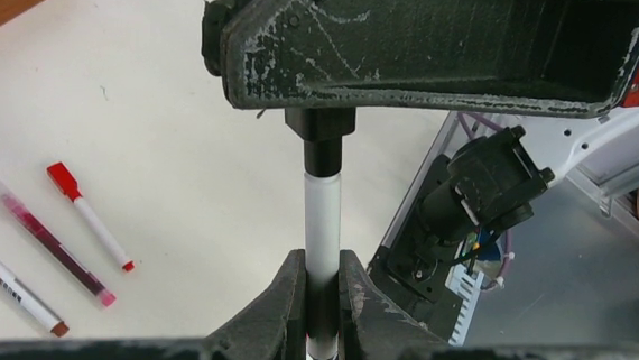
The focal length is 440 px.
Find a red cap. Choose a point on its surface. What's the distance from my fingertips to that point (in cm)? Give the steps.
Where the fingertips would meet: pixel (322, 258), depth ≈ 14.9 cm
Red cap: pixel (62, 177), depth ≈ 34.8 cm
Forward = object depth - fingertip depth = 34.8 - 14.9 = 19.9 cm
Right of the fingertips ≈ -21.2 cm
Down from the fingertips ≈ -3.9 cm
Distance = √(forward² + right² + down²) = √(19.9² + (-21.2)² + (-3.9)²) = 29.3 cm
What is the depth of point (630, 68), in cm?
8.6
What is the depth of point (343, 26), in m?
0.075
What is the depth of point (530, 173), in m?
0.384
